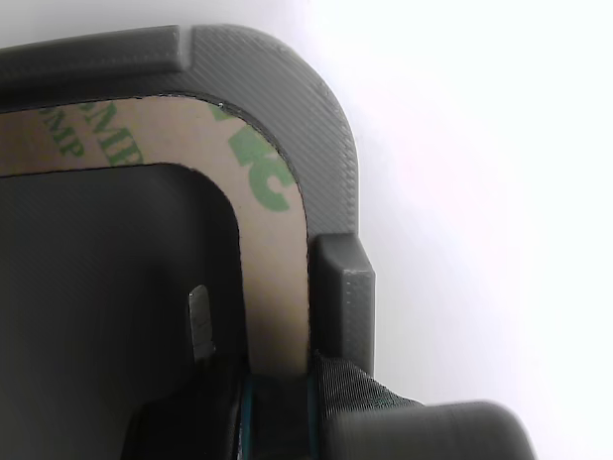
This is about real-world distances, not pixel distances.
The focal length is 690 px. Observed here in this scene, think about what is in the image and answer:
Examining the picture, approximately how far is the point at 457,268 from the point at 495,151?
38 millimetres

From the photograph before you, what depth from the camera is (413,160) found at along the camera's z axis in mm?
194

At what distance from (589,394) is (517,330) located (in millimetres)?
45

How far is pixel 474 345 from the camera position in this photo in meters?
0.213

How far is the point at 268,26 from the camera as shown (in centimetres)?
18.1

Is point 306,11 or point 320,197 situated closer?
point 320,197

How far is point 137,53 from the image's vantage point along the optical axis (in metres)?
0.110

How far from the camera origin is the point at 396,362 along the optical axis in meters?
0.213

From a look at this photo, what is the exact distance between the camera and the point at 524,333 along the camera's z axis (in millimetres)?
213

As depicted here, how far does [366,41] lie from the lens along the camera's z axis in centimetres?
18.4

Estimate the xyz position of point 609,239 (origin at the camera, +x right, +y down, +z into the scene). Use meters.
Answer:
(0.100, 0.003, 0.206)

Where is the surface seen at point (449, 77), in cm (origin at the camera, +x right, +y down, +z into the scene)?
(4.1, -4.4, 18.8)

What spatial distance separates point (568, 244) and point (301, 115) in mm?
115

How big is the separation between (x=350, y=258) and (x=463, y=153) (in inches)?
3.19

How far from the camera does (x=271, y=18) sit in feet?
0.590

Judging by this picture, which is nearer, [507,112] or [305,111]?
[305,111]

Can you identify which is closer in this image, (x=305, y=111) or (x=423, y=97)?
(x=305, y=111)

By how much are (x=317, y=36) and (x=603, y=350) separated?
0.475 feet

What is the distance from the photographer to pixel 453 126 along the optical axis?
19.2cm

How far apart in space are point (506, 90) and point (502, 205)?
0.116 feet

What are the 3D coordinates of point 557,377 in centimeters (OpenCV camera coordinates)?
(8.8, 5.1, 22.0)
